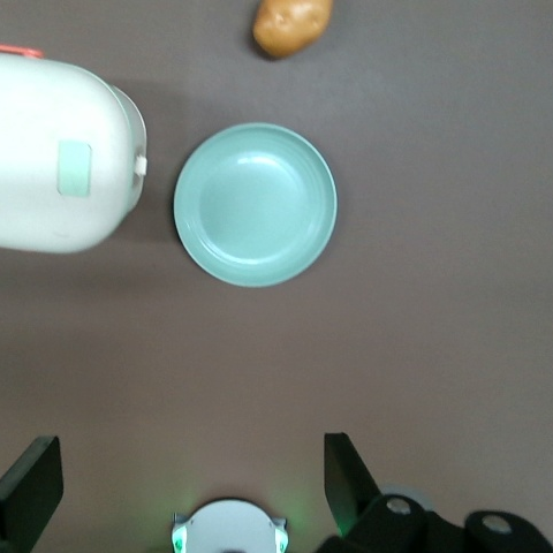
Operator: Find the cooker. Give the pixel, then the depth in cm.
Robot: (25,150), 36.1cm
